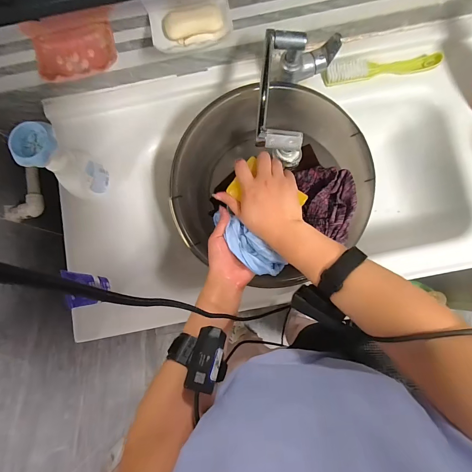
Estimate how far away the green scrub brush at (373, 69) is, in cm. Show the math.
Edges: (321, 74), (443, 56)
Real size across the line of sight ≈ 26.0 cm
Apparent size = √((443 − 321)² + (74 − 56)²) = 123 px
Focal length ≈ 290 px
Distance from the camera = focal length × real size / apparent size = 290 × 26.0 / 123 = 61.3 cm
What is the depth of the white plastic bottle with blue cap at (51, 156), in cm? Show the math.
Edges: (9, 132), (108, 186)
Real size across the line of sight ≈ 20.1 cm
Apparent size = √((108 − 9)² + (186 − 132)²) = 113 px
Distance from the camera = focal length × real size / apparent size = 290 × 20.1 / 113 = 51.6 cm
